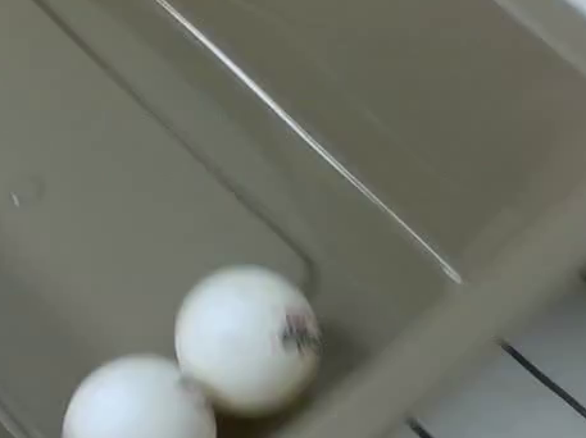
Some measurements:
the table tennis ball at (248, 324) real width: 4 cm.
